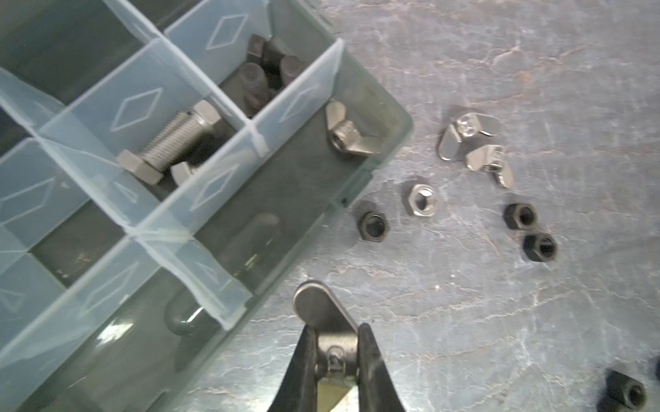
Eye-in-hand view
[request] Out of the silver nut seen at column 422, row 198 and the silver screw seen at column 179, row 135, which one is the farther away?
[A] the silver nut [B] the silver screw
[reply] A
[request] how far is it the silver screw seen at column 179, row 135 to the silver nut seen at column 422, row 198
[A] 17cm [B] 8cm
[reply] A
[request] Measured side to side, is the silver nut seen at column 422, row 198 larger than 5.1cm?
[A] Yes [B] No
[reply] B
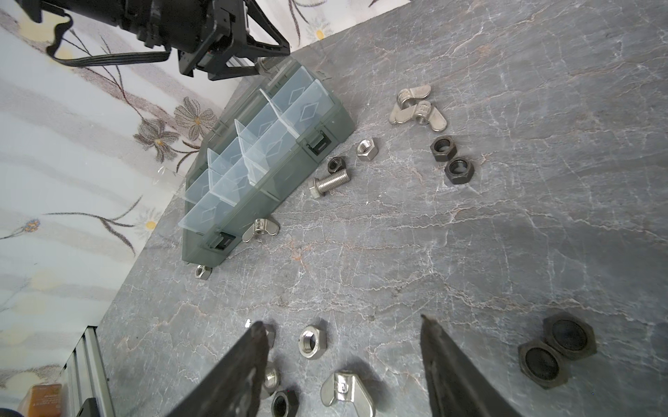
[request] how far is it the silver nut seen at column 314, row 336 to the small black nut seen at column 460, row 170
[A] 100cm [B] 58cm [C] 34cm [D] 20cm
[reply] D
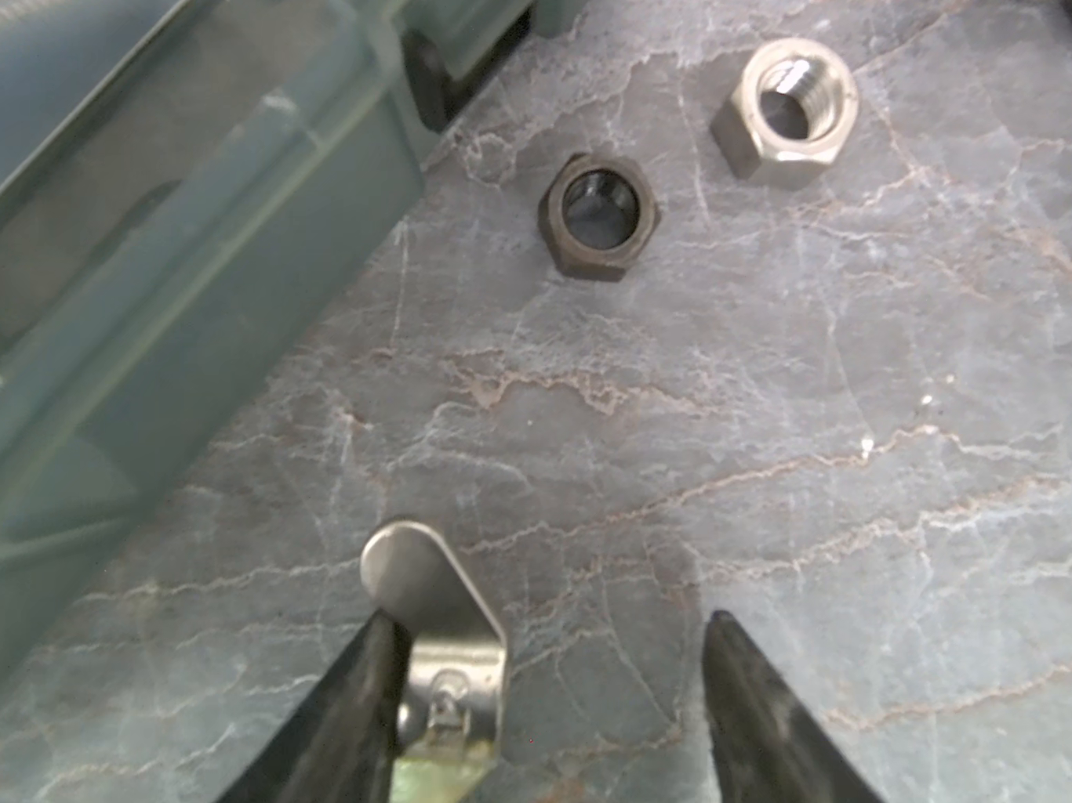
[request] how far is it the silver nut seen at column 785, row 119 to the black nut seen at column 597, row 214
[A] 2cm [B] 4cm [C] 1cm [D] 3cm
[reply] B
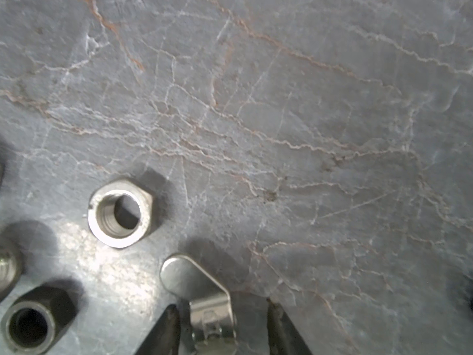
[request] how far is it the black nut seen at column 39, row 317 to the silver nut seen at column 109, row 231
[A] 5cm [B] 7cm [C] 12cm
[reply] A
